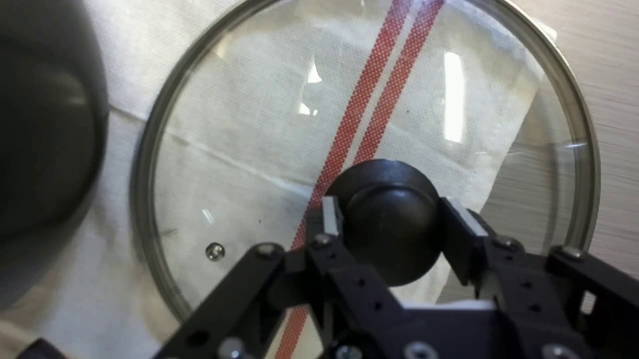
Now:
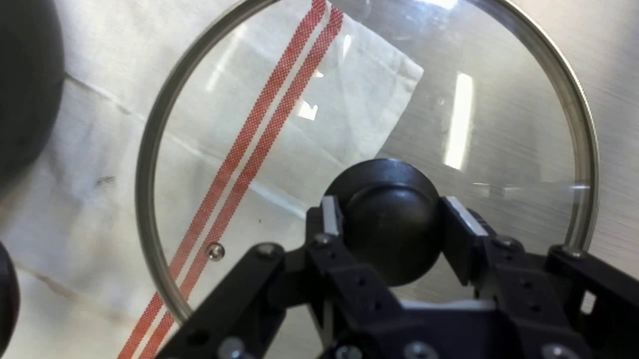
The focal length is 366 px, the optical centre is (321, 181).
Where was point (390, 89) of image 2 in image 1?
[516, 64]
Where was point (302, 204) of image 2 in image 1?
hidden
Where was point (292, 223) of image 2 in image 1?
hidden
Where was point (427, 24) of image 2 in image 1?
out of view
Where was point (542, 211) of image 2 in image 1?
out of view
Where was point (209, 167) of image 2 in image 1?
[297, 198]
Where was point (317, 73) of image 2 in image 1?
[422, 56]
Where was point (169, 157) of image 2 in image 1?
[246, 192]
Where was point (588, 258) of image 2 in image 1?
on the gripper
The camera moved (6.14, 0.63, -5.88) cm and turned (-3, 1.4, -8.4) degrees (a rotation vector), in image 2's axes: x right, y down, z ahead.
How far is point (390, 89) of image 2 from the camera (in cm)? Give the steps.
In image 1: (516, 64)
Lens distortion: small
Without the rotation = (516, 64) rotated by (3, -1.4, 8.4) degrees = (524, 74)
Disparity in x = 524 − 390 = 134 px
Pixels from centre = 524 − 321 = 203 px
Depth = (focal length × move right − pixels from centre × move ahead) / disparity = (366 × 6.14 − 203 × (-5.88)) / 134 = (2247.24 − (-1193.64)) / 134 = 3440.88 / 134 = 25.7 cm
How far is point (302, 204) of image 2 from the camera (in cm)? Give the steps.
In image 1: hidden, so can't triangulate
Estimated depth ≈ 27.2 cm
